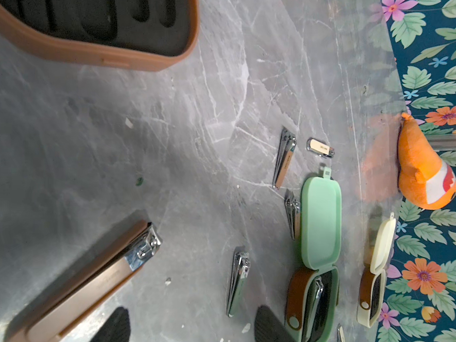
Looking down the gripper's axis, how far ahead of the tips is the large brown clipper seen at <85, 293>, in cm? 2.1 cm.
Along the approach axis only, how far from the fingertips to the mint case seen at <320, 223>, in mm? 186 mm in the pointing direction.
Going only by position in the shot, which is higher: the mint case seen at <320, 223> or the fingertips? In the shot, the mint case seen at <320, 223> appears higher than the fingertips.
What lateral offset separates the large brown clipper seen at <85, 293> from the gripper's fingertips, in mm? Just about 58 mm left.
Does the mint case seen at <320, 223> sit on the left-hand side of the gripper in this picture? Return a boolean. false
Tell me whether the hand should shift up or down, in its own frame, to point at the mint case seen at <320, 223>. Shift down.
